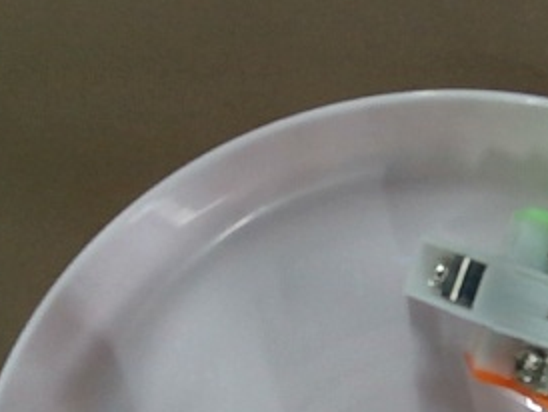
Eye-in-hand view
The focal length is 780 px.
Question: what depth is the spot at x=403, y=329 at
Answer in centimeters.
Answer: The spot at x=403, y=329 sits about 14.9 centimeters away.

Question: distance camera the spot at x=81, y=331
Answer in centimeters.
Answer: Estimated at 15.4 centimeters.

Question: The spot at x=217, y=215 is how far from the camera in centimeters?
Answer: Roughly 14.8 centimeters from the viewpoint.

Question: How far is the spot at x=539, y=301 from where the picture was taken in centimeters?
Answer: I'd estimate 11.2 centimeters.

Question: Camera distance of the spot at x=157, y=317 in centimeters?
Answer: Approximately 15.4 centimeters.

Question: Distance of the spot at x=473, y=111 from the lens in centimeters?
Answer: Roughly 13.4 centimeters from the viewpoint.

Question: The spot at x=205, y=269 — depth in centimeters?
Answer: The spot at x=205, y=269 sits about 15.2 centimeters away.

Question: Estimate the distance that separates the spot at x=157, y=317 and the spot at x=81, y=331. Answer in centimeters.
Answer: They're about 1.4 centimeters apart.

